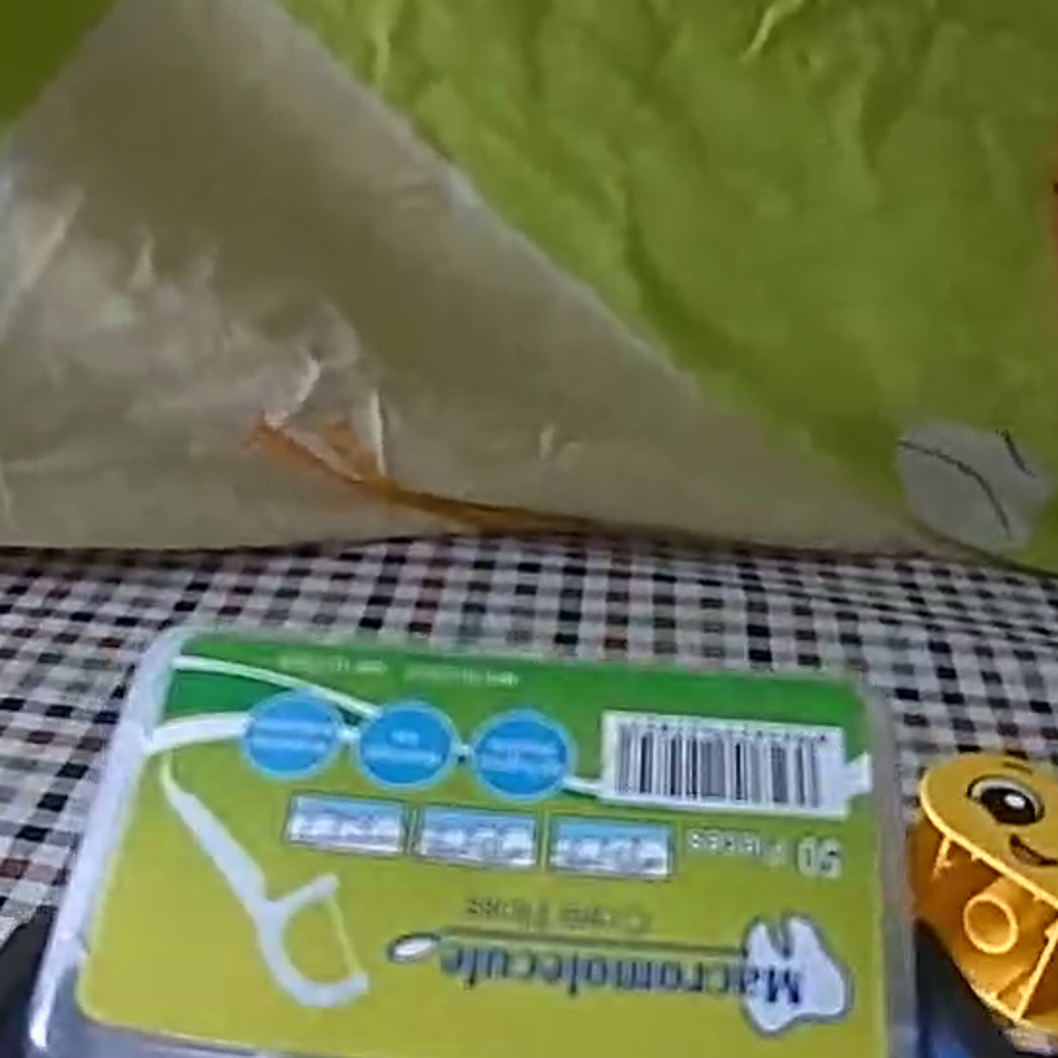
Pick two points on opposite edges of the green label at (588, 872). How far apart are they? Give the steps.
Actual size ≈ 7.0 cm
Opposite edges: (118, 838), (881, 894)
Size in pixels = √((881 − 118)² + (894 − 838)²) = 765 px
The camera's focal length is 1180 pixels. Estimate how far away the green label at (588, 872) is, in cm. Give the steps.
Distance = focal length × actual size / size in pixels = 1180 × 7.0 / 765 = 10.8 cm
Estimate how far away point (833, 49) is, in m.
0.27
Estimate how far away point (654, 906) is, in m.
0.10
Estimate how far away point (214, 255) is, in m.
0.32
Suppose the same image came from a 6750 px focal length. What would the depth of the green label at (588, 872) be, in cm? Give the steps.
Distance = focal length × actual size / size in pixels = 6750 × 7.0 / 765 = 61.8 cm
